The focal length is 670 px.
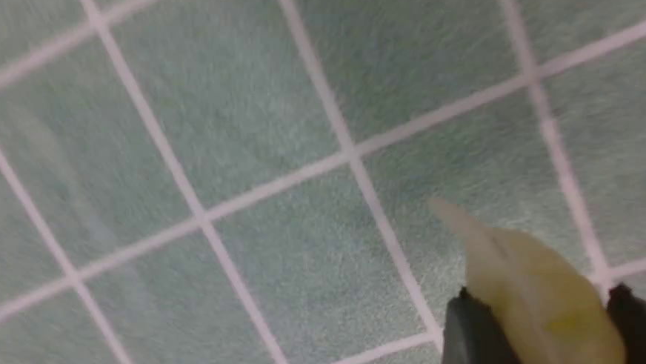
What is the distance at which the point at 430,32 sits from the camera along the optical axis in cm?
14.9

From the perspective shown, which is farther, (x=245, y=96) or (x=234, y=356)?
(x=234, y=356)

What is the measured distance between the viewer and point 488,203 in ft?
0.53

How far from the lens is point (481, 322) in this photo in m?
0.10

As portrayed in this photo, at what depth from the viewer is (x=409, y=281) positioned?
17.0 centimetres

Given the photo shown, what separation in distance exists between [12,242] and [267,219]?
7.0 centimetres

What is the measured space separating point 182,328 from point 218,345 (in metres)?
0.01

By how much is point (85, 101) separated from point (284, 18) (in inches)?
2.10

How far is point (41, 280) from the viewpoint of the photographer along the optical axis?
0.18 metres

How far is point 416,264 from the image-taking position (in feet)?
0.55

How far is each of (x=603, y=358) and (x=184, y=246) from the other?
0.337ft

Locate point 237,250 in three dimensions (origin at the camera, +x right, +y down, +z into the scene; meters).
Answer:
(-0.022, 0.018, 0.172)

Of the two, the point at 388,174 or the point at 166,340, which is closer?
the point at 388,174

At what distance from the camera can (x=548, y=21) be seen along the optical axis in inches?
5.74

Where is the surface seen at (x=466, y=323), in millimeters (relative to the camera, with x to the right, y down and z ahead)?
(21, 21, 101)

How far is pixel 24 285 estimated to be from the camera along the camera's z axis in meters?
0.18

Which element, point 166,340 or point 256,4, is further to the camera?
point 166,340
